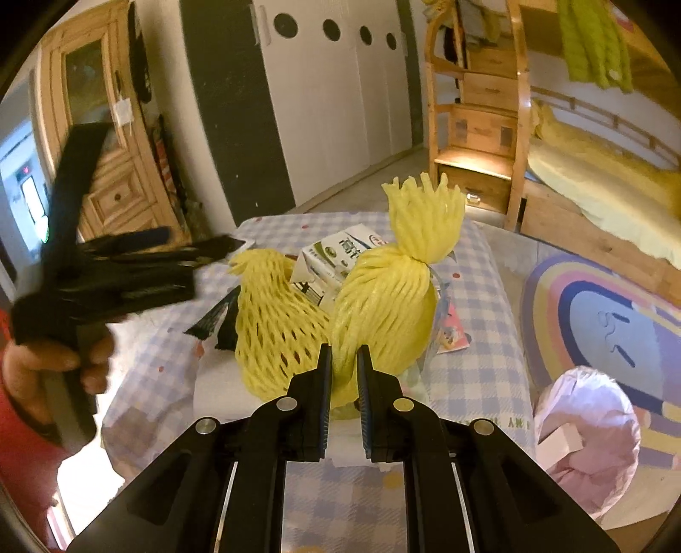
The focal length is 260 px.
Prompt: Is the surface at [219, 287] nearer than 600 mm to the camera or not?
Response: Yes.

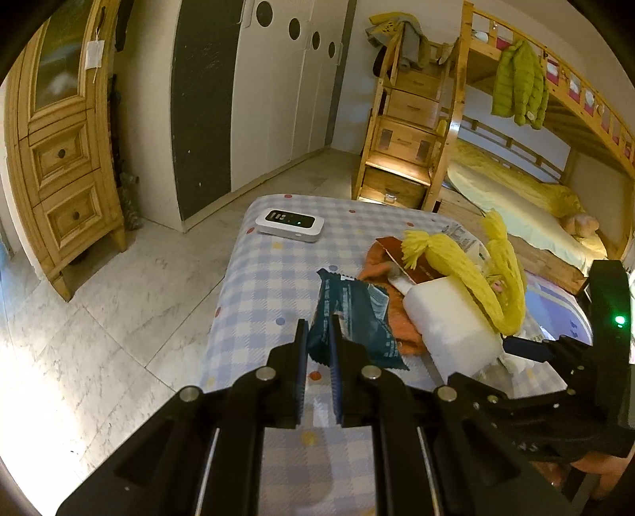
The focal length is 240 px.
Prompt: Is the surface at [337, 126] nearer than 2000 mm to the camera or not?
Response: No.

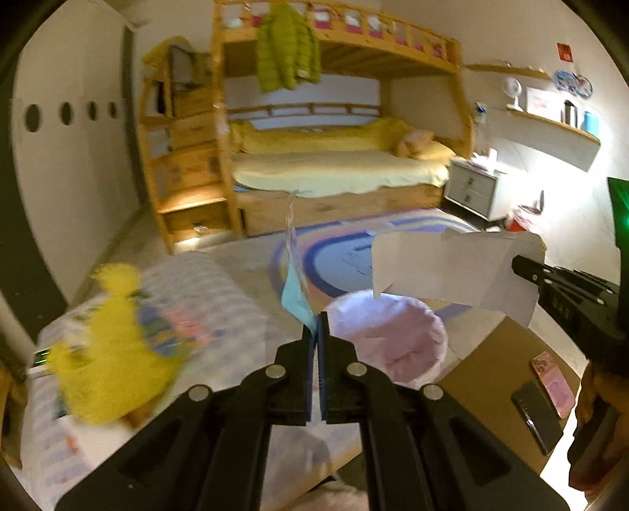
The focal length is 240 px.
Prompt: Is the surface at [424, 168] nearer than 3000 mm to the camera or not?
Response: Yes.

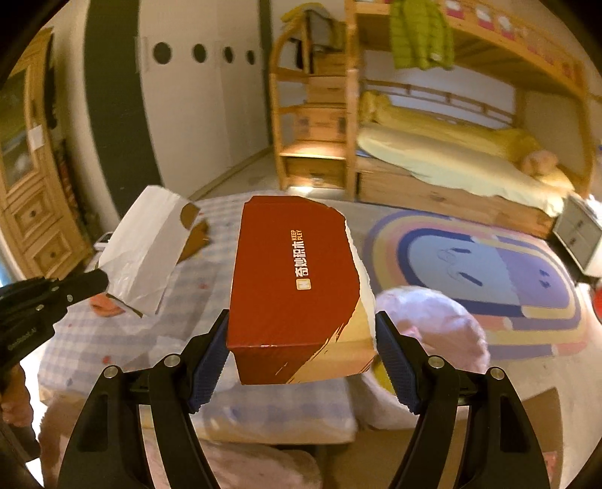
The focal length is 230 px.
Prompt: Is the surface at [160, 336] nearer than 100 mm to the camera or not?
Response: No.

